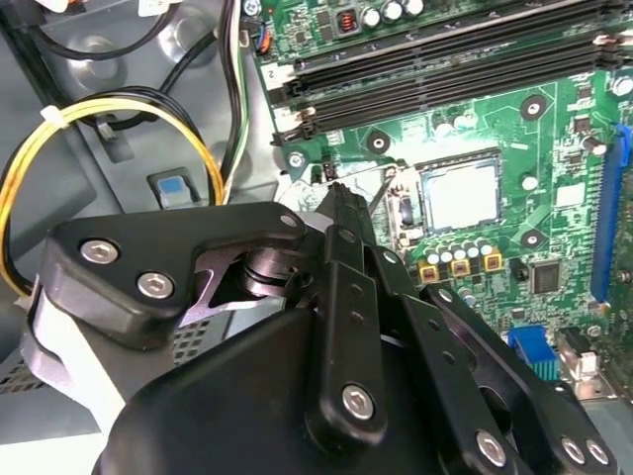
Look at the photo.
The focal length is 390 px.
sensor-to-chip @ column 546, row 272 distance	23 centimetres
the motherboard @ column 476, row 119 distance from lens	19 centimetres
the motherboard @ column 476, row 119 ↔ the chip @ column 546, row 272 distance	11 centimetres
